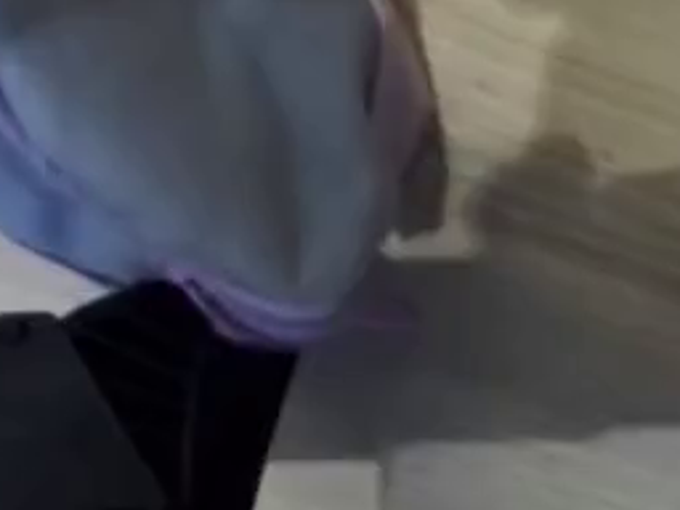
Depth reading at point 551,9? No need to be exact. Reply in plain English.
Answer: Measured from the camera, point 551,9 is 19 cm away.
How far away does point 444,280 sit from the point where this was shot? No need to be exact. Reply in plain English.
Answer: The distance from the camera to point 444,280 is 21 cm.
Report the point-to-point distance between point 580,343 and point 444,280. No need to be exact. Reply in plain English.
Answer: The distance from point 580,343 to point 444,280 is 3 cm.
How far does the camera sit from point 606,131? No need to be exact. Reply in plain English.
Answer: In this image, the depth of point 606,131 is roughly 20 cm.
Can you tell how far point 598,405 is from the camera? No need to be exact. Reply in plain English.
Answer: Point 598,405 lies at roughly 21 cm from the camera.
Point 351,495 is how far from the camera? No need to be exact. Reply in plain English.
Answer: Judging by eye, point 351,495 is 23 cm from the camera.
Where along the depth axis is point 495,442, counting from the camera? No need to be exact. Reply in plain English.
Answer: The distance from the camera to point 495,442 comes out to 22 cm.
